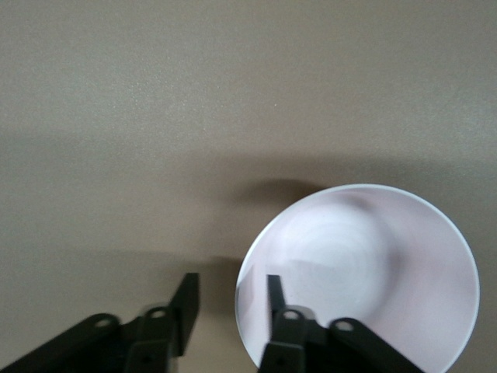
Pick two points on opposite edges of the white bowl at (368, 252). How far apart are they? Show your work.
Real span ≈ 12.1 cm
Edge pixels: (240, 272), (479, 281)
Apparent span = √((479 - 240)² + (281 - 272)²) = 239 px
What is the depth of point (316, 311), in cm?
19.3
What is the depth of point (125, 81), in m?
0.173
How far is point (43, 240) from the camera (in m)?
0.187
